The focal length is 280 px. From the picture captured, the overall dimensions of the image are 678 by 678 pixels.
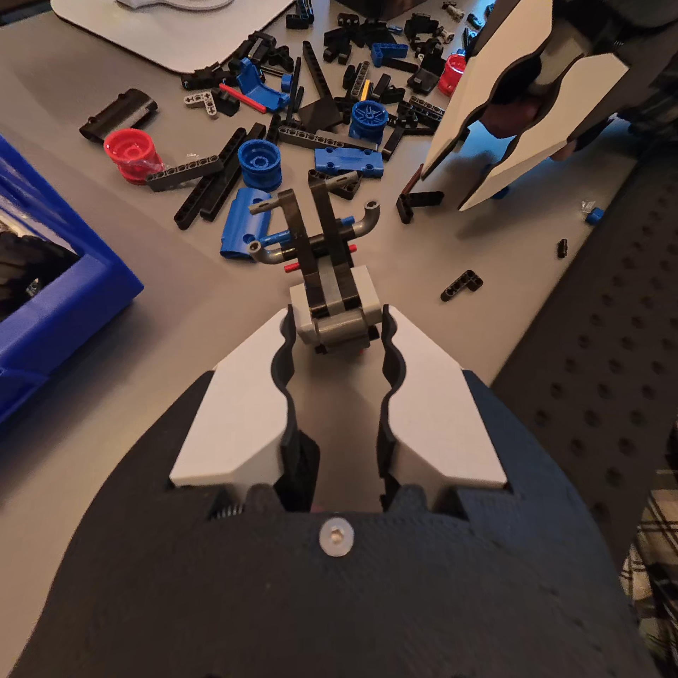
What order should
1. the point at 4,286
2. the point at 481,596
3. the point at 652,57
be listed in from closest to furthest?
the point at 481,596, the point at 4,286, the point at 652,57

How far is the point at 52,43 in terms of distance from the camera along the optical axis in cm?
24.6

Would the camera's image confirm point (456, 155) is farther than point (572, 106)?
Yes

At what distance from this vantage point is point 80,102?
229 mm

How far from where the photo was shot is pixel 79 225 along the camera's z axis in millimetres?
116

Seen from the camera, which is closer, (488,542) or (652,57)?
(488,542)

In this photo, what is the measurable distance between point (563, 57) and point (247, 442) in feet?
0.902

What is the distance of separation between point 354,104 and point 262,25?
13.6 centimetres

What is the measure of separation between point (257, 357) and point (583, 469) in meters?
0.189

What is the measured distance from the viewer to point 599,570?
48 mm

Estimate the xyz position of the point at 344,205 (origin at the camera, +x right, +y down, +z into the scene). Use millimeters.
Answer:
(5, -106, 227)

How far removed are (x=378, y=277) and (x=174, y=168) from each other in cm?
16.7

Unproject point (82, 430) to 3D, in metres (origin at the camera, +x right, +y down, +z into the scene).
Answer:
(-0.140, 0.050, 0.155)

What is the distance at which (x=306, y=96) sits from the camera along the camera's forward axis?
10.39 inches

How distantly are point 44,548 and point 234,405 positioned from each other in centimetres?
15.0

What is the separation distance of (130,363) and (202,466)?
0.462ft

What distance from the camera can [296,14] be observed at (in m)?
0.290

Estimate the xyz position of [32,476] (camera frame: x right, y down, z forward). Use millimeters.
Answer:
(-157, 70, 145)

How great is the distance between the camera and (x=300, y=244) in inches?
5.64

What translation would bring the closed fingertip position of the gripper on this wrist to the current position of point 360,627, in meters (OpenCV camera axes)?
(0.003, 0.056, -0.112)

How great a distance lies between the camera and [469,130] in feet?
0.900

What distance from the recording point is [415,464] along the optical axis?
0.215 feet

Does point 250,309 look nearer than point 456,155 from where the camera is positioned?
Yes

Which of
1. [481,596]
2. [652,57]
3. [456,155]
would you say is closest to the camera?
[481,596]

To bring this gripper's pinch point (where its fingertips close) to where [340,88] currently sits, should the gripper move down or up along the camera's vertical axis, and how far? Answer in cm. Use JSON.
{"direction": "up", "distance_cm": 22.4}

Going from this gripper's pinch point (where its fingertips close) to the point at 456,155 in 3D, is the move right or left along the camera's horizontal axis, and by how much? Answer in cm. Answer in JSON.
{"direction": "right", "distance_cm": 10.7}

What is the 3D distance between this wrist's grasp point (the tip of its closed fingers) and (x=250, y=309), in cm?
7.0
